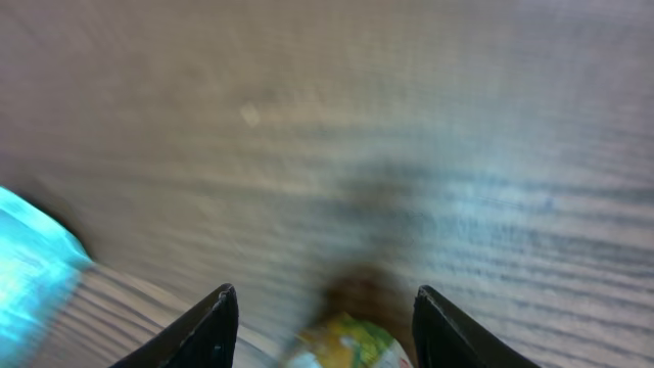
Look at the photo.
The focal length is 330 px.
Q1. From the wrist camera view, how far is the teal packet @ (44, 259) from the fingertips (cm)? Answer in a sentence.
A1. Measured from the fingertips, the teal packet @ (44, 259) is 16 cm away.

